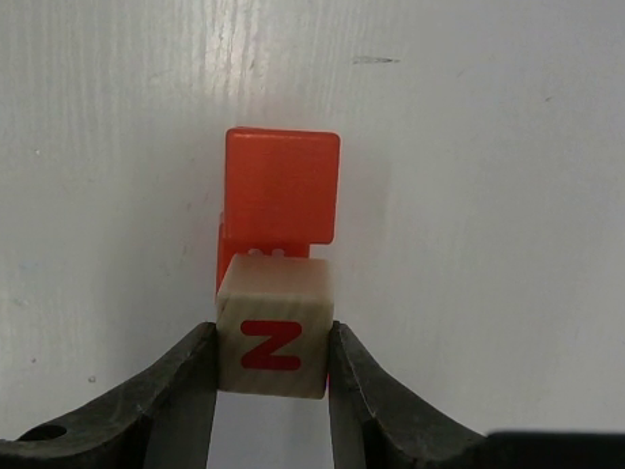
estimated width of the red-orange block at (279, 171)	3 cm
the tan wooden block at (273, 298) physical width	3 cm
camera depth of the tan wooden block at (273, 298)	13 cm
